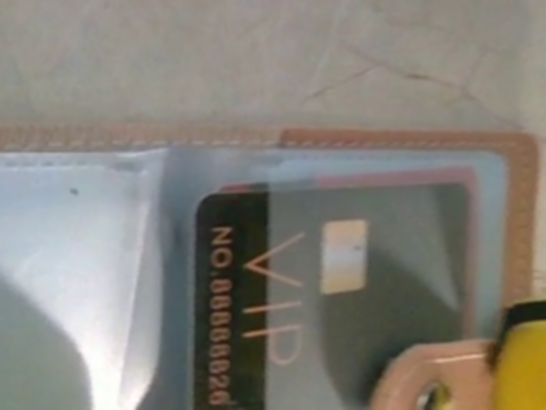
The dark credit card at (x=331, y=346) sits 11.1 cm from the camera.
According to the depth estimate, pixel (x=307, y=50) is 11.4 cm from the camera.
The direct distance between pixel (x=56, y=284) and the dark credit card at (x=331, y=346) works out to 4.3 cm.
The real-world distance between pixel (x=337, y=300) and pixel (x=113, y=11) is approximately 5.3 cm.
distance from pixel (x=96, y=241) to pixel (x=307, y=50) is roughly 4.5 cm
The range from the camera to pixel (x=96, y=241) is 9.6 cm.
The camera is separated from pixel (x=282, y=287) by 10.4 cm.
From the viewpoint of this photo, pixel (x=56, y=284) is 9.4 cm away.
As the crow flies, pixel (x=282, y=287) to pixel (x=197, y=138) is 2.5 cm.
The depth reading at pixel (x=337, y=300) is 11.0 cm.
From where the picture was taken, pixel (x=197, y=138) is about 10.5 cm away.
